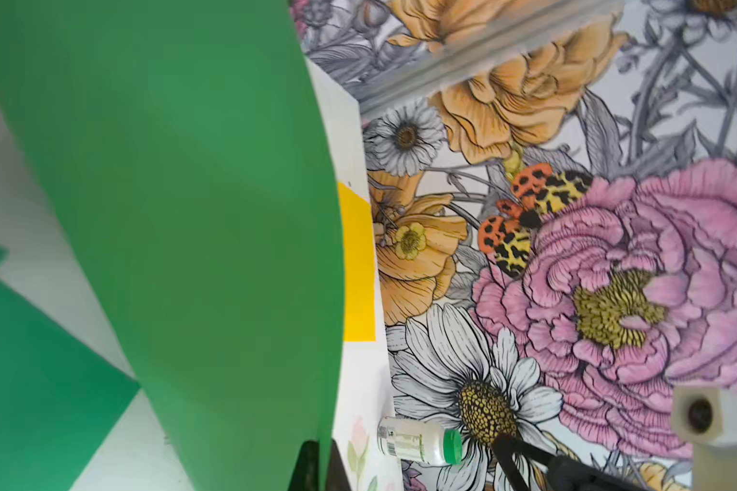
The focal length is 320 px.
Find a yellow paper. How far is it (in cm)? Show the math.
Position in the image: (353, 205)
Edges: (355, 193), (361, 341)
Size in pixels = √((361 - 355)² + (341 - 193)²) = 148 px
Actual size ≈ 20.7 cm
Depth = focal length · actual size / size in pixels = 320 · 20.7 / 148 = 44.8 cm
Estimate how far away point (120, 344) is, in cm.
20.4
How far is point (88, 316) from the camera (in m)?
0.19
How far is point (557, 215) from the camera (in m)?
0.45
